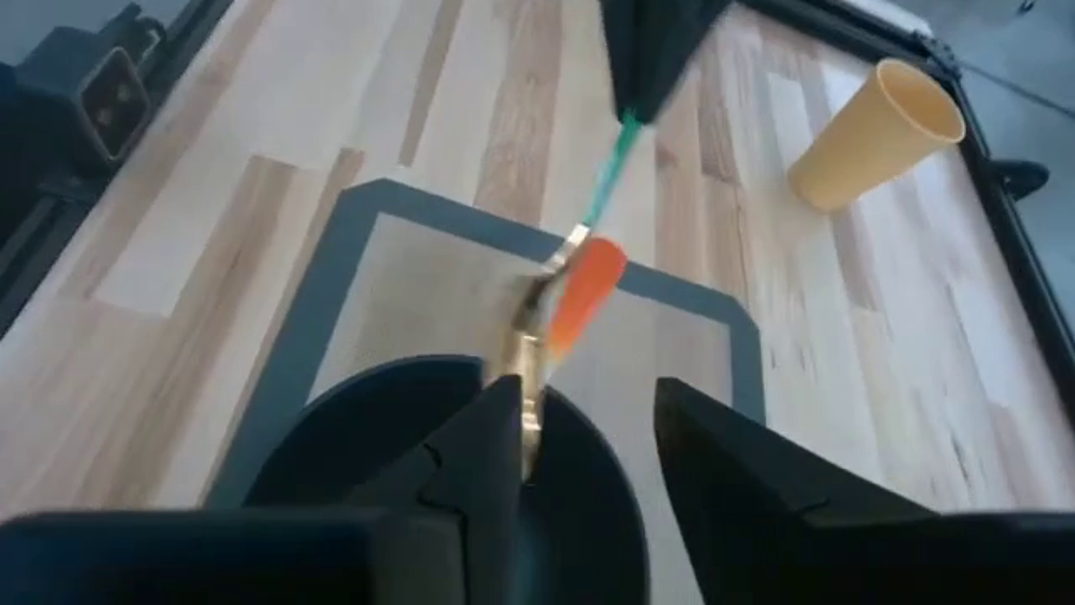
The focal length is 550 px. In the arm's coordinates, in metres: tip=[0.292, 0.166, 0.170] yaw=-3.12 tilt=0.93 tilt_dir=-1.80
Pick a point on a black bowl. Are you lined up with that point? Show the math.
Black bowl: pixel (583, 563)
Where the gripper would land if it went straight down: (437, 528)
Offset right in the picture ≈ 0.049 m
Offset up in the picture ≈ -0.019 m
Picture right, in the arm's axes = (cos(yaw), sin(yaw)) = (cos(-3.12), sin(-3.12)) = (-1.000, -0.022)
Picture up, in the arm's axes = (-sin(yaw), cos(yaw)) = (0.022, -1.000)
Move = offset right × picture right + offset up × picture up = 0.049 × (-1.000, -0.022) + (-0.019) × (0.022, -1.000) = (-0.049, 0.018) m
Goal = tip + move = (0.292, 0.166) + (-0.049, 0.018) = (0.243, 0.184) m
Length of the move = √((-0.049)² + 0.018²) = 0.052 m
Lined up (within 0.02 m)? 0.052 ≥ 0.02, so no
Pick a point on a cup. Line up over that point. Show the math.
Cup: pixel (897, 120)
Where the gripper would land if it went straight down: (437, 528)
Offset right in the picture ≈ 0.287 m
Offset up in the picture ≈ 0.274 m
Picture right, in the arm's axes = (cos(yaw), sin(yaw)) = (cos(-3.12), sin(-3.12)) = (-1.000, -0.022)
Picture up, in the arm's axes = (-sin(yaw), cos(yaw)) = (0.022, -1.000)
Move = offset right × picture right + offset up × picture up = 0.287 × (-1.000, -0.022) + 0.274 × (0.022, -1.000) = (-0.281, -0.280) m
Goal = tip + move = (0.292, 0.166) + (-0.281, -0.280) = (0.011, -0.114) m
Length of the move = √((-0.281)² + (-0.280)²) = 0.397 m
Lined up before the move (within 0.02 m)? 0.397 ≥ 0.02, so no
